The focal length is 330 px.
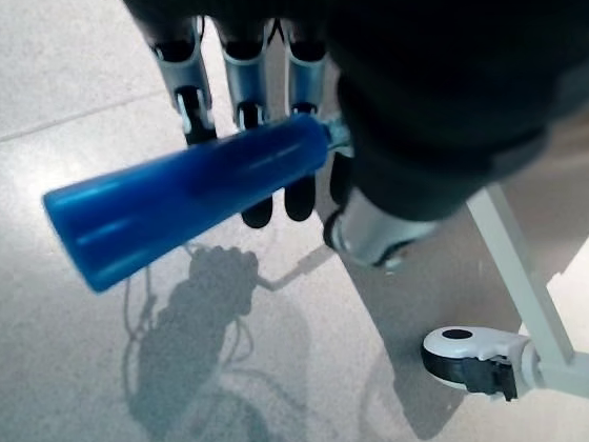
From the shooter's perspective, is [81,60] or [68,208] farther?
[81,60]

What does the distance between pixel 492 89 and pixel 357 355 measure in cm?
48.4

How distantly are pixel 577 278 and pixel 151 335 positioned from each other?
0.973 meters

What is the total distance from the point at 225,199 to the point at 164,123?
1.251ft

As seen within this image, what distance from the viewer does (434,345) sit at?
1.651ft

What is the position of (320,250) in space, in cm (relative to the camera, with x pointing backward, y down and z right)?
(-49.5, 4.5, 3.8)

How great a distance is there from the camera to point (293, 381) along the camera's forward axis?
44.3 cm

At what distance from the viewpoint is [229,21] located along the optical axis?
8.2 cm

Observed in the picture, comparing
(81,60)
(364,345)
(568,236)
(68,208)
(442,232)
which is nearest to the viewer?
(68,208)

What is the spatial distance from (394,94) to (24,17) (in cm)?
48.5

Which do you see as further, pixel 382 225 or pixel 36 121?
pixel 36 121

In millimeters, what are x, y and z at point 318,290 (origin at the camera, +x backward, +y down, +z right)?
(-483, 104, 34)

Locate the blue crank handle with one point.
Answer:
[183, 199]

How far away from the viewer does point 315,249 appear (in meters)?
0.492

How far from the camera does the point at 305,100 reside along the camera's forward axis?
148mm

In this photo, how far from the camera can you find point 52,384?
1.074 feet

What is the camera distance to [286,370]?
1.448 feet

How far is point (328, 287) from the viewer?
19.34 inches
